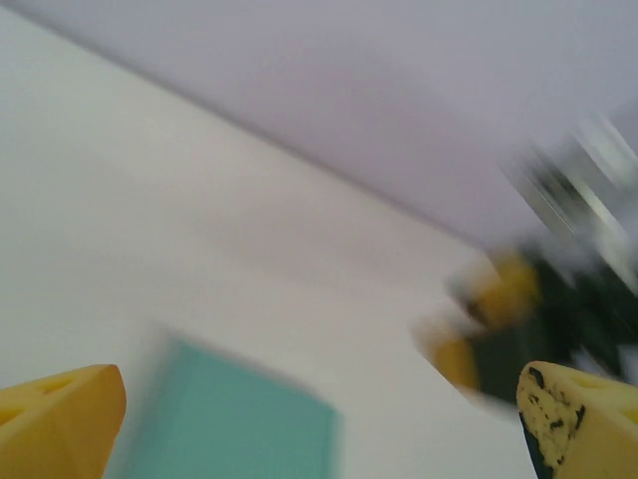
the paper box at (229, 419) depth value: 31.5 centimeters
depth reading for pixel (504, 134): 54.6 centimeters
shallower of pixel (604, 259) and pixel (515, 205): pixel (604, 259)
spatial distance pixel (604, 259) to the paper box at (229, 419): 28.3 centimeters
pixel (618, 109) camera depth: 52.5 centimeters
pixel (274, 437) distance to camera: 32.9 centimeters
